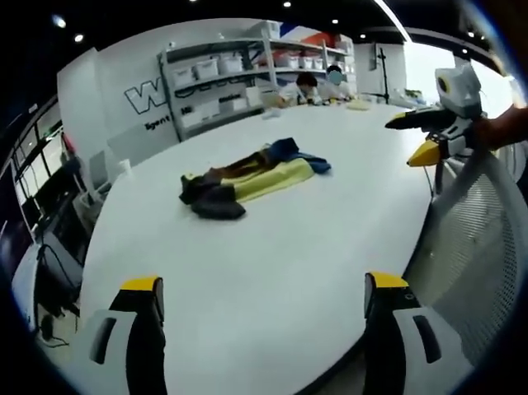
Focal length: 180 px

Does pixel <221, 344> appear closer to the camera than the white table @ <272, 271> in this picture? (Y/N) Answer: Y
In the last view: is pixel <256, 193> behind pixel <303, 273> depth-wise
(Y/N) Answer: Y
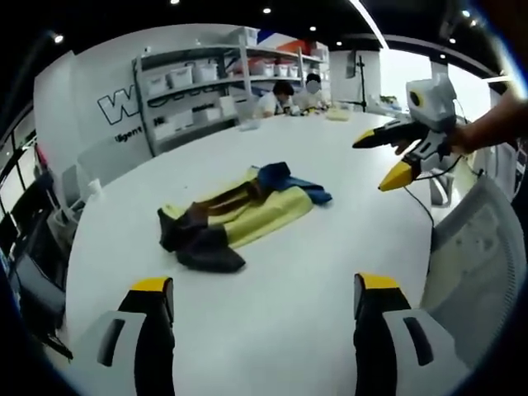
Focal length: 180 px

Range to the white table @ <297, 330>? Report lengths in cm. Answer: 15.8cm
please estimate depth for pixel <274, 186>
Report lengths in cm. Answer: 38.4cm
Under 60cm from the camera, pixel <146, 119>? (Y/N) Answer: N
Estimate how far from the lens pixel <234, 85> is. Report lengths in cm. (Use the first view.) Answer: 252.3cm
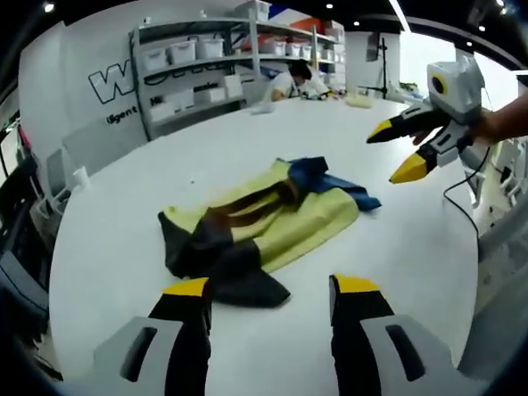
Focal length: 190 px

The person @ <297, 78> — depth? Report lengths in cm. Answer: 142.7cm
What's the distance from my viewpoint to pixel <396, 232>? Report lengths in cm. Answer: 24.2cm
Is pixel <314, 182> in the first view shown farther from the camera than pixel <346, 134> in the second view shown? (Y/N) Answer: N
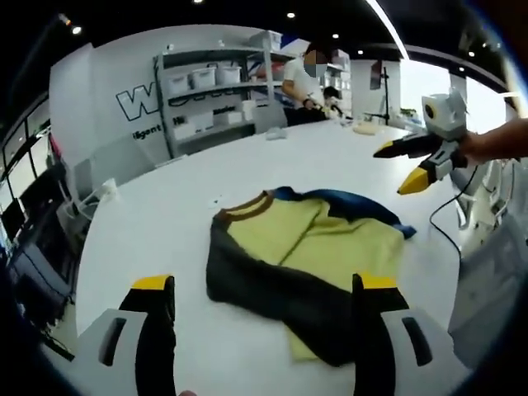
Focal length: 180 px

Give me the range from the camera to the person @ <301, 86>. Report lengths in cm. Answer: 133.2cm
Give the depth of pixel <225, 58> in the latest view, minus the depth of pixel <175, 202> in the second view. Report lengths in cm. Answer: 160.7cm
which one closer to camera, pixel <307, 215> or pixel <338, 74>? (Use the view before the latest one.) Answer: pixel <307, 215>
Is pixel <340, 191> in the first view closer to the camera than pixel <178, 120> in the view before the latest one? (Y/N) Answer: Y
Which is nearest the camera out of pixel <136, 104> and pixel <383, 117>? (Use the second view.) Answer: pixel <383, 117>
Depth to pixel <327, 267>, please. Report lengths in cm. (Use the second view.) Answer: 22.7cm
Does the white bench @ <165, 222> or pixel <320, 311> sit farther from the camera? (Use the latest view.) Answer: the white bench @ <165, 222>
